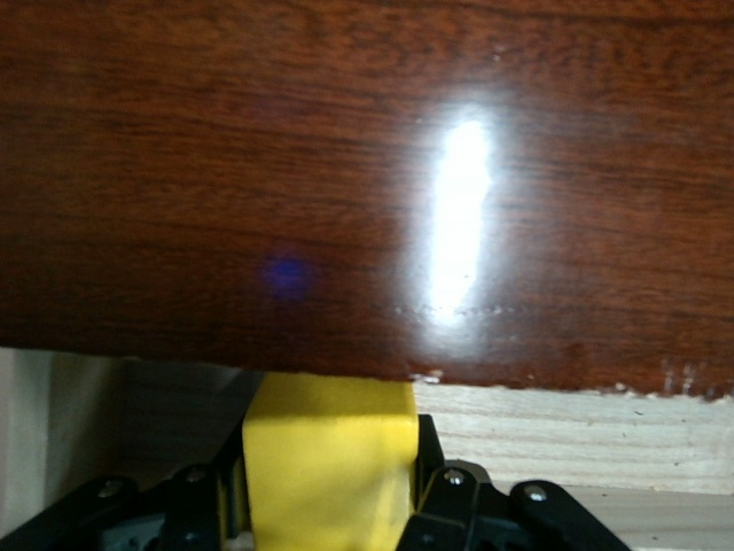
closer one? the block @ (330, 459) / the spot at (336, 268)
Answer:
the spot at (336, 268)
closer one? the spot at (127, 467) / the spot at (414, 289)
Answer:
the spot at (414, 289)
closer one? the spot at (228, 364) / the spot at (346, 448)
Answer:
the spot at (228, 364)
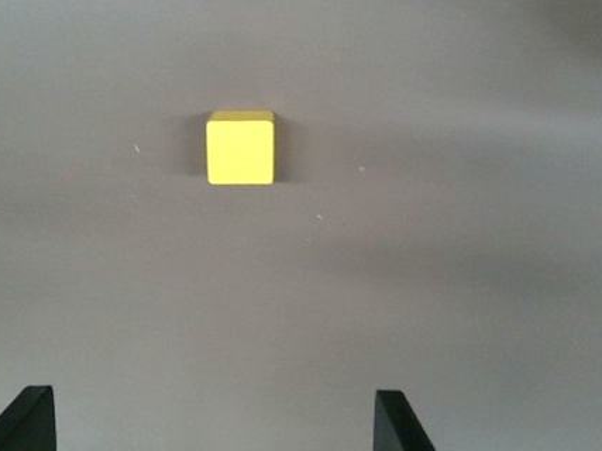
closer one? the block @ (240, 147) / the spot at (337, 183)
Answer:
the block @ (240, 147)
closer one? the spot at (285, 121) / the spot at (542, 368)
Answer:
the spot at (285, 121)
